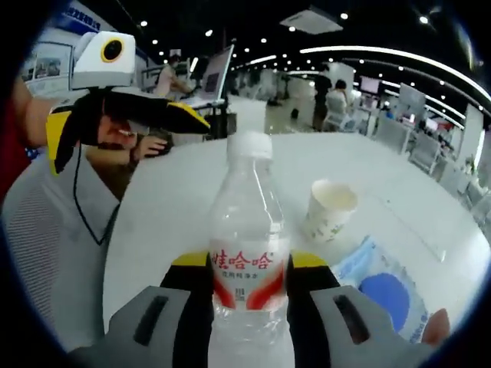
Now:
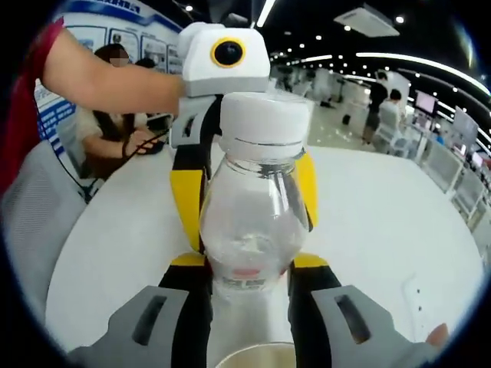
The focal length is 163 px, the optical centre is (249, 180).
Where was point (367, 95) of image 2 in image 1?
[312, 87]
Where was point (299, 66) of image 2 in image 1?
[244, 69]
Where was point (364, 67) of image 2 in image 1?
[308, 61]
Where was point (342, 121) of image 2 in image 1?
[291, 116]
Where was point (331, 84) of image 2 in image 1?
[276, 83]
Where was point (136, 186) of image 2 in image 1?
[167, 175]
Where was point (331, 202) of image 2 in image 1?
[305, 160]
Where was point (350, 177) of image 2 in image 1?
[311, 148]
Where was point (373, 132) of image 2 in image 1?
[322, 120]
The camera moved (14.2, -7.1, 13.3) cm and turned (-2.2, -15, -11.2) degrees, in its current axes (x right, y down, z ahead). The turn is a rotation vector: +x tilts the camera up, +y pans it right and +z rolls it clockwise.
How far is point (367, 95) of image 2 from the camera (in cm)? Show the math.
Match in image 1: (312, 87)
Lens distortion: too large to triangulate
Depth ≈ 319.7 cm
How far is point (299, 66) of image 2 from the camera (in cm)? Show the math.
Match in image 1: (244, 69)
Lens distortion: too large to triangulate
Depth ≈ 386.9 cm
